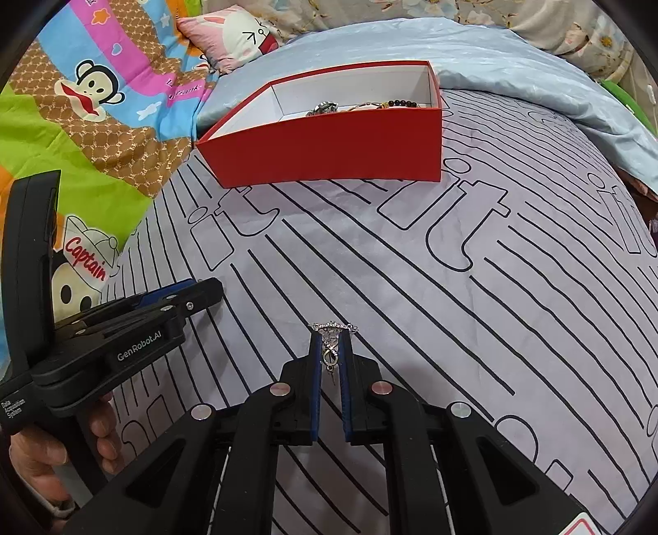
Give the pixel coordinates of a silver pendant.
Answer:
(332, 329)

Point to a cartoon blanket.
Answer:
(82, 124)

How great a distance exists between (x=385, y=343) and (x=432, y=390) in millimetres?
38

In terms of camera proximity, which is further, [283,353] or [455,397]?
[283,353]

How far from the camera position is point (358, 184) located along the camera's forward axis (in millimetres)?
203

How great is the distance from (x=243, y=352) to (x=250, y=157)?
170 millimetres

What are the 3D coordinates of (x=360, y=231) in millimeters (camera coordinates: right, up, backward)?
(21, 32, -179)

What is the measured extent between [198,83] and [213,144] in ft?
1.654

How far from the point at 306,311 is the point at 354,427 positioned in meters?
0.102

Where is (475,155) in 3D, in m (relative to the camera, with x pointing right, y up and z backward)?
(0.136, 0.113, -0.191)

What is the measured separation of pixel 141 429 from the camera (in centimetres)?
13.9

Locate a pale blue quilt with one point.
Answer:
(514, 54)

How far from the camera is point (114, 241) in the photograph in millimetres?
281

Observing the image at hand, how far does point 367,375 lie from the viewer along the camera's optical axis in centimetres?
8.5

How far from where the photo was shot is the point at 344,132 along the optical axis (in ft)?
0.547

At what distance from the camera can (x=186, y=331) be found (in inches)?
6.94

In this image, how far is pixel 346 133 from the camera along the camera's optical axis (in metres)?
0.168

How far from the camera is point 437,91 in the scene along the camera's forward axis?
0.500ft

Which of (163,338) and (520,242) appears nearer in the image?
(163,338)

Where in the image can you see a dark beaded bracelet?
(401, 103)

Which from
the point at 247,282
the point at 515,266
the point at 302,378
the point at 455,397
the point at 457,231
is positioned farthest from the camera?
the point at 247,282
